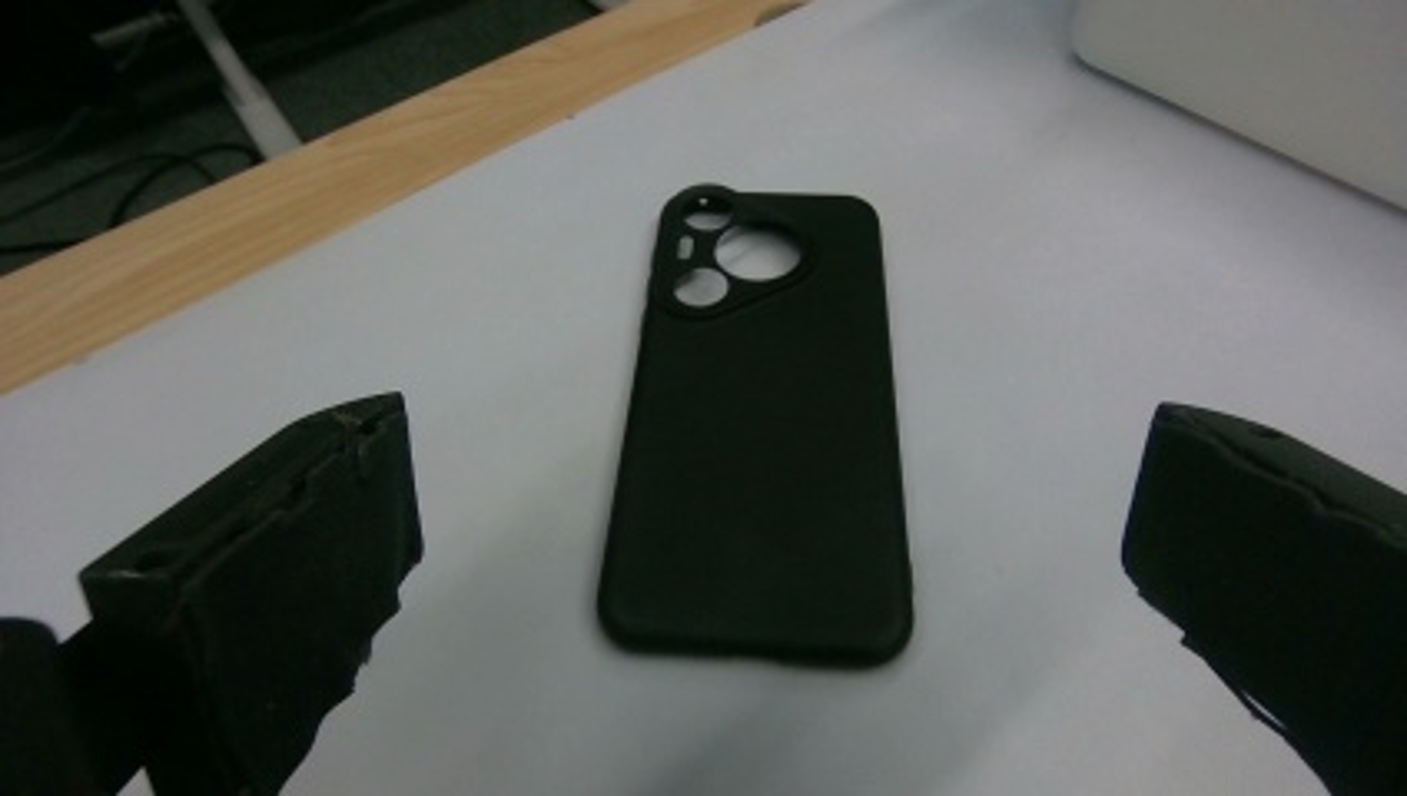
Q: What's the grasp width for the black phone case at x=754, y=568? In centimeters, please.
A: 7.5 cm.
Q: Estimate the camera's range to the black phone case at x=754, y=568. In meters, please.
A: 0.179 m.
